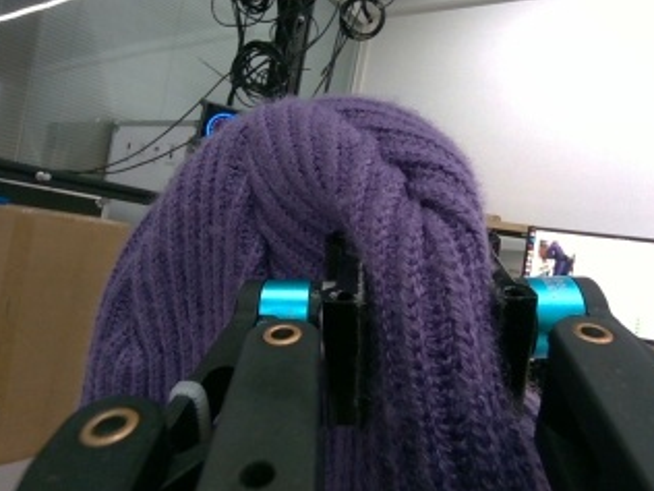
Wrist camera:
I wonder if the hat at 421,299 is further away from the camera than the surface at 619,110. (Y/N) N
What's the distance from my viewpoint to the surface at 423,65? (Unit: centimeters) 347.3 centimeters
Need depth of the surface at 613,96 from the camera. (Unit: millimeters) 2680 millimeters
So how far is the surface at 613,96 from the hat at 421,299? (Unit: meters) 3.290 meters
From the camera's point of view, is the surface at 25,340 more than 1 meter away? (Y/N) Y
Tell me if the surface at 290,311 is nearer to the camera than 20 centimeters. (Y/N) Y
